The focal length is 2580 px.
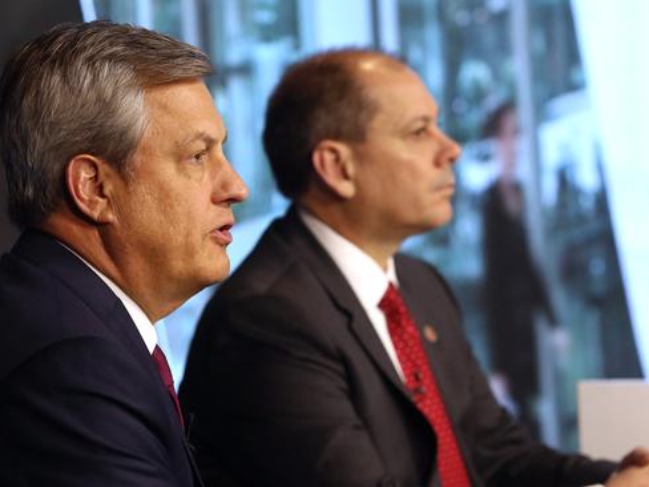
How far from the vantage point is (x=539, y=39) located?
977 cm

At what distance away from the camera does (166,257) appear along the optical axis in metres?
3.44

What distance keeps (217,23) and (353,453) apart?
13.5 feet

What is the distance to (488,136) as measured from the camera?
9746mm

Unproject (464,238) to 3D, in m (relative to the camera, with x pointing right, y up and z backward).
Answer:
(0.53, 0.02, -9.72)

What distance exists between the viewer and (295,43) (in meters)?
8.96

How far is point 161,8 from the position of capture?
809cm

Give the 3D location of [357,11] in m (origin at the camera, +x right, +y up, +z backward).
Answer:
(0.12, 0.84, -9.35)

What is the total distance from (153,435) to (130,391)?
0.35 ft

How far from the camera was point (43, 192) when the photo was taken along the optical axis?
10.9 ft

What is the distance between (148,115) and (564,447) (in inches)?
272

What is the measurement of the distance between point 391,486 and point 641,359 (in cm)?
549

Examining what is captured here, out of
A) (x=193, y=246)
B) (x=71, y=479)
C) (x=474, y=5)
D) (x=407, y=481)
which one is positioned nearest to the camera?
(x=71, y=479)

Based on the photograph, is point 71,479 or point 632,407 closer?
point 71,479

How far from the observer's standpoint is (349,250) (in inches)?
212

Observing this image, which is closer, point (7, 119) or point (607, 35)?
point (7, 119)

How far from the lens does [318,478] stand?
4.52m

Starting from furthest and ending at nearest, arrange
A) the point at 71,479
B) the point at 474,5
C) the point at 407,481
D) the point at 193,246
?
the point at 474,5 → the point at 407,481 → the point at 193,246 → the point at 71,479

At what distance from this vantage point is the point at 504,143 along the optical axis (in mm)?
9763

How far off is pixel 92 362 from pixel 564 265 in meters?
7.05

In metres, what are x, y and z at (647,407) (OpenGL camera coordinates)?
(0.63, -0.32, -5.02)

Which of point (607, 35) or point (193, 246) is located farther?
point (607, 35)

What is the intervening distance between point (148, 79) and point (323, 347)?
1.57 metres
